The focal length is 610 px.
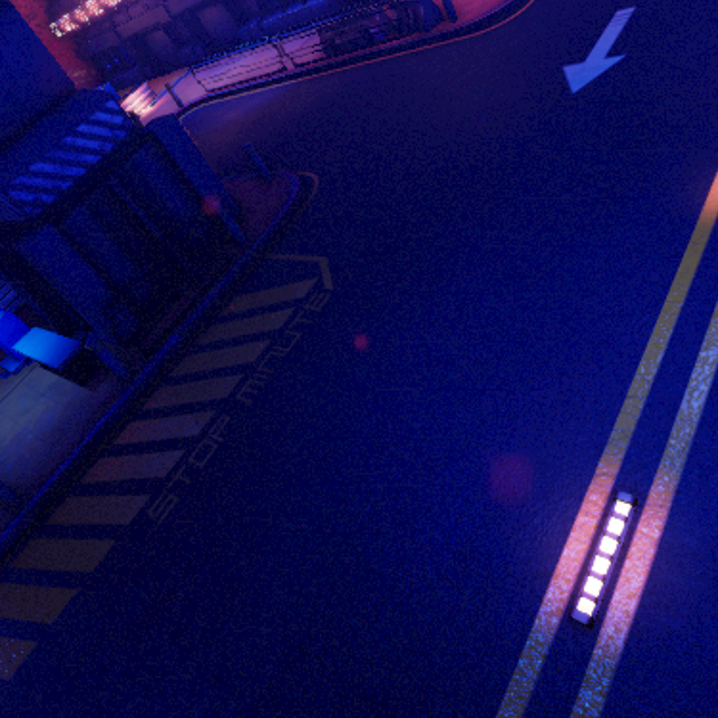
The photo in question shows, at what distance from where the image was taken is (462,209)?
32.8ft

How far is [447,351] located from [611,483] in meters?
2.63

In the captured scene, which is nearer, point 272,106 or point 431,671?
point 431,671

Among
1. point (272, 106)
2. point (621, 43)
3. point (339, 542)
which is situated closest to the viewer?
point (339, 542)

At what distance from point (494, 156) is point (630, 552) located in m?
7.15

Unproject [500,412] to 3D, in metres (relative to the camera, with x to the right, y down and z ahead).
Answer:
(1.53, 0.54, 7.14)

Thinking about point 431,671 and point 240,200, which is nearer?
point 431,671

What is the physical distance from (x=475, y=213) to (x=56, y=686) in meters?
8.52

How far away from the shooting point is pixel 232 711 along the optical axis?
627cm

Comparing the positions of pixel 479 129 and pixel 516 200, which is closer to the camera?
pixel 516 200

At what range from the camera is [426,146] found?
39.3 ft

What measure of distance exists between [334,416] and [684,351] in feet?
13.3

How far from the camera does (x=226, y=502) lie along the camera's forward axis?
26.5 ft

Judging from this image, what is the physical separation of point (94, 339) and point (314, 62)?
12.8 m

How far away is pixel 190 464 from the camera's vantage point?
887 centimetres

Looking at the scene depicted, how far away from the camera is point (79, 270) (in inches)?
424

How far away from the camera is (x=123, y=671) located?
7.10 m

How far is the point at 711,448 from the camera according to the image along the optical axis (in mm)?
5929

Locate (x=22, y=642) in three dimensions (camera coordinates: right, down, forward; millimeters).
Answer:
(-4408, 3620, 8054)

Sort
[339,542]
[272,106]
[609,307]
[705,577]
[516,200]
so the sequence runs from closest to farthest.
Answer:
[705,577] → [339,542] → [609,307] → [516,200] → [272,106]

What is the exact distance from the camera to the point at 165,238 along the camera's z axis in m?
11.7

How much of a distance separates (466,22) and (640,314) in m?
11.2

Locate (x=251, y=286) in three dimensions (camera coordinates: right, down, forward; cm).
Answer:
(-208, -144, 1143)
